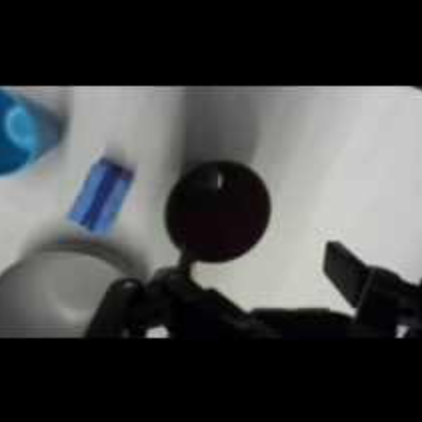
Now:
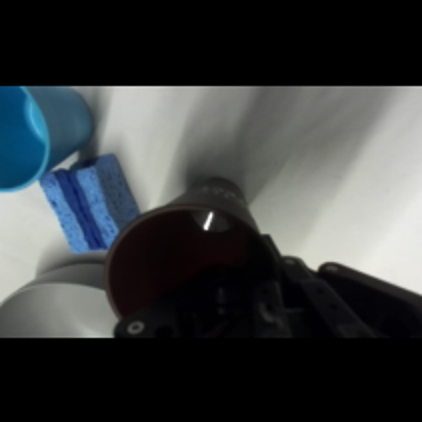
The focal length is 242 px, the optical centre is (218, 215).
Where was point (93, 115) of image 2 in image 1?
[57, 123]
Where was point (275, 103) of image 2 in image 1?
[193, 102]
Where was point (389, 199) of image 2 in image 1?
[285, 162]
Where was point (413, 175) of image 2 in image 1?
[296, 143]
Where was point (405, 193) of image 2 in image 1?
[295, 157]
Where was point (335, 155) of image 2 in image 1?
[242, 135]
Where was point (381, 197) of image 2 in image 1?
[280, 162]
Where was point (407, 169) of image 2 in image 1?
[291, 140]
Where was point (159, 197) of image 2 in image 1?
hidden
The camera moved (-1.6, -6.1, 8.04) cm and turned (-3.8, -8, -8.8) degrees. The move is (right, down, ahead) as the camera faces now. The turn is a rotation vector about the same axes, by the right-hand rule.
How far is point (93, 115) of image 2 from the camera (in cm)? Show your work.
Match in image 1: (57, 123)
Lens distortion: small
With the camera's turn undone = (57, 123) rotated by (3.8, 8, 8.8) degrees = (114, 92)
Disparity in y = 92 - 115 = -23 px
Pixels from centre = 92 - 215 = -123 px
Depth = (focal length * move down - pixels from centre * move ahead) / disparity = (242 * (-6.1) - (-123) * 8.04) / (-23) = (-1476.2 - (-988.92)) / (-23) = -487.28 / (-23) = 21.2 cm
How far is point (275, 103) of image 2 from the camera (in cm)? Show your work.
Match in image 1: (193, 102)
Lens distortion: small
With the camera's turn undone = (193, 102) rotated by (3.8, 8, 8.8) degrees = (246, 82)
Disparity in x = 246 - 275 = -29 px
Pixels from centre = 246 - 218 = 28 px
Depth = (focal length * move right - pixels from centre * move ahead) / disparity = (242 * (-1.6) - 28 * 8.04) / (-29) = (-387.2 - 225.12) / (-29) = -612.32 / (-29) = 21.1 cm
